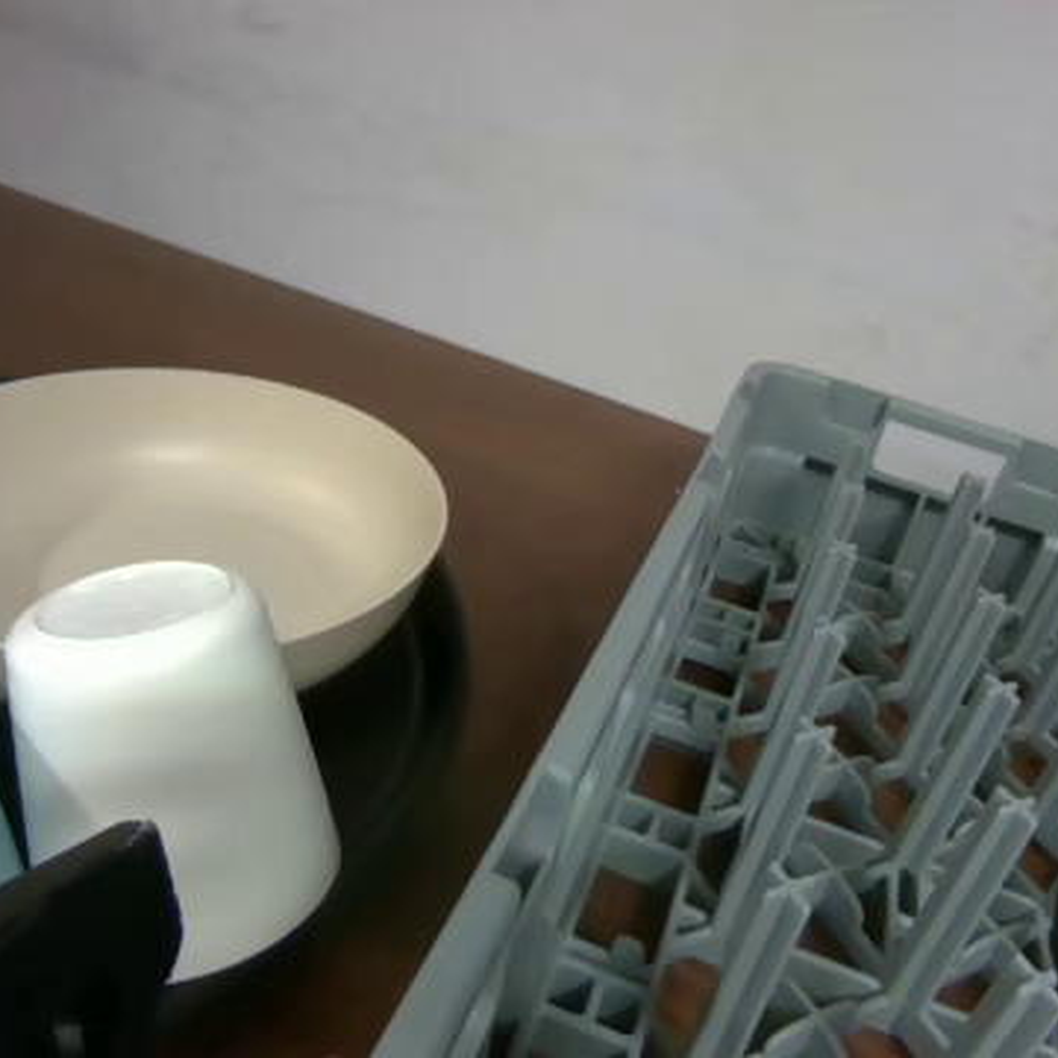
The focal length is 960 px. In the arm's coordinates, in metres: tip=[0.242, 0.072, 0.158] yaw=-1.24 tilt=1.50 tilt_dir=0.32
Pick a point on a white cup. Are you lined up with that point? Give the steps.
White cup: at (171, 747)
Spot straight below the gripper: below the image
Offset right in the image ≈ -0.085 m
Offset up in the image ≈ 0.098 m
Image right, in the arm's axes = (cos(yaw), sin(yaw)) = (cos(-1.24), sin(-1.24)) = (0.325, -0.946)
Image up, in the arm's axes = (-sin(yaw), cos(yaw)) = (0.946, 0.325)
Move = offset right · image right + offset up · image up = -0.085 · (0.325, -0.946) + 0.098 · (0.946, 0.325) = (0.065, 0.112) m
New position = tip + move = (0.242, 0.072) + (0.065, 0.112) = (0.307, 0.184) m
Distance to move = √(0.065² + 0.112²) = 0.129 m
Lined up (within 0.02 m)? 0.129 ≥ 0.02, so no
